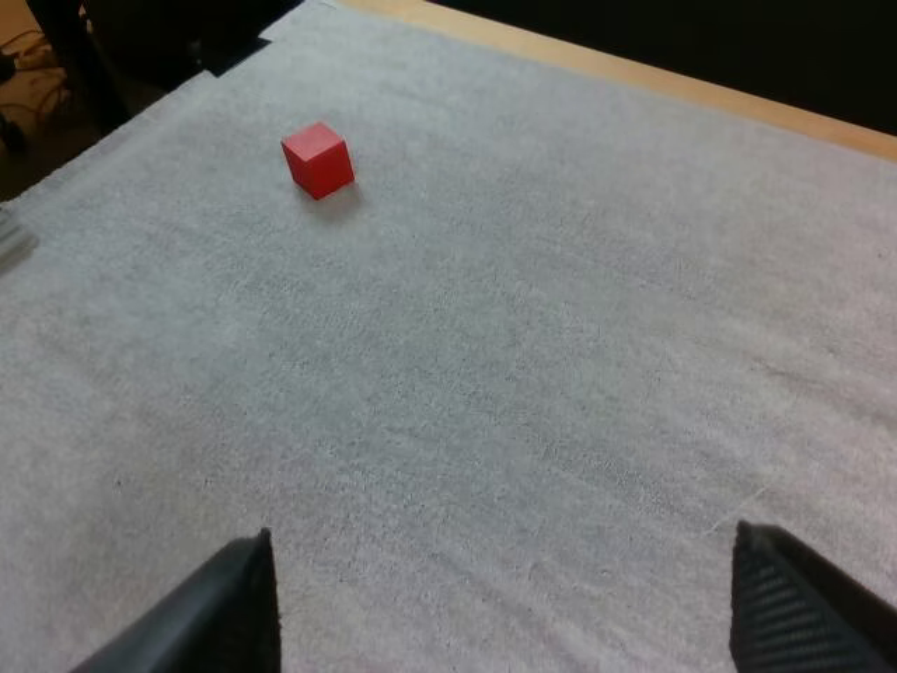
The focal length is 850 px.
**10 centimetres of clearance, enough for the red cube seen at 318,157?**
Yes.

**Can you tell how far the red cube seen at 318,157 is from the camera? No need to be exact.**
67 centimetres.

